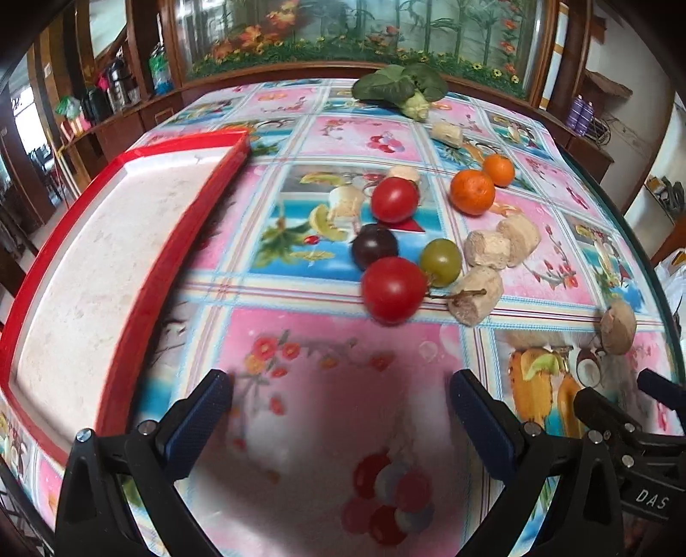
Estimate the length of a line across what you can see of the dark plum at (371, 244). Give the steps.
Physical size ≈ 2.5 cm
Edges: (351, 254), (393, 234)
Apparent size = √((393 - 351)² + (254 - 234)²) = 47 px
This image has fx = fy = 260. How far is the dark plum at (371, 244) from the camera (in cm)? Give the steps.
Distance = focal length · physical size / apparent size = 260 · 2.5 / 47 = 13.8 cm
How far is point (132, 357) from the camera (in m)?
0.094
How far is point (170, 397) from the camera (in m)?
0.103
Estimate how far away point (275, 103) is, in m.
0.339
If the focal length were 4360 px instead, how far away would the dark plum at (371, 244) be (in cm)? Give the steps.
Distance = focal length · physical size / apparent size = 4360 · 2.5 / 47 = 231.9 cm
